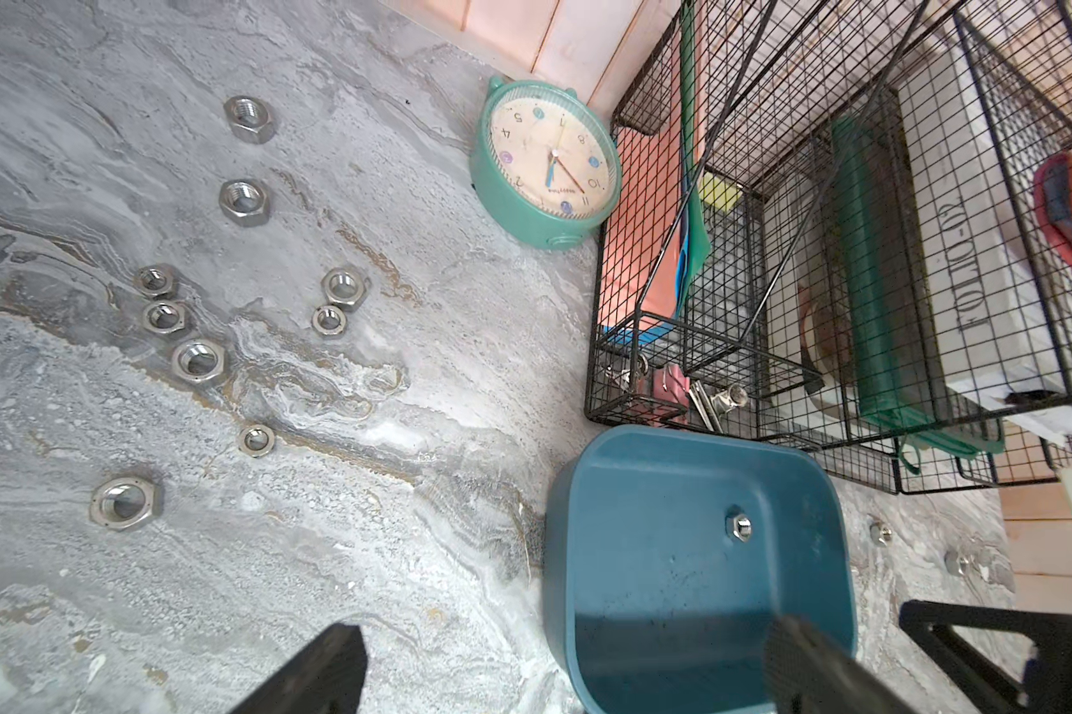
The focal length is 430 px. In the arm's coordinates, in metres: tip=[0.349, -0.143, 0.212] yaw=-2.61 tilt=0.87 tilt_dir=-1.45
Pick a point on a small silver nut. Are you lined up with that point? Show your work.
Small silver nut: pixel (124, 500)
Spot straight below the gripper: (430, 570)
Gap right in the image ≈ -0.153 m
Gap up in the image ≈ 0.036 m
Image right, in the arm's axes = (cos(yaw), sin(yaw)) = (cos(-2.61), sin(-2.61)) = (-0.862, -0.507)
Image up, in the arm's axes = (-sin(yaw), cos(yaw)) = (0.507, -0.862)
Move = gap right · image right + gap up · image up = -0.153 · (-0.862, -0.507) + 0.036 · (0.507, -0.862) = (0.150, 0.047) m
Target = tip + move = (0.349, -0.143) + (0.150, 0.047) = (0.499, -0.096) m
Distance to move = √(0.150² + 0.047²) = 0.157 m
Lined up (within 0.02 m)? 0.157 ≥ 0.02, so no
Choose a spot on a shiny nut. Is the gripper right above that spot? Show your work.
Shiny nut: pixel (200, 354)
Spot straight below the gripper: (430, 570)
Gap right in the image ≈ -0.137 m
Gap up in the image ≈ 0.112 m
Image right, in the arm's axes = (cos(yaw), sin(yaw)) = (cos(-2.61), sin(-2.61)) = (-0.862, -0.507)
Image up, in the arm's axes = (-sin(yaw), cos(yaw)) = (0.507, -0.862)
Move = gap right · image right + gap up · image up = -0.137 · (-0.862, -0.507) + 0.112 · (0.507, -0.862) = (0.175, -0.027) m
Target = tip + move = (0.349, -0.143) + (0.175, -0.027) = (0.524, -0.170) m
Distance to move = √(0.175² + (-0.027)²) = 0.177 m
Lined up (within 0.02 m)? 0.177 ≥ 0.02, so no
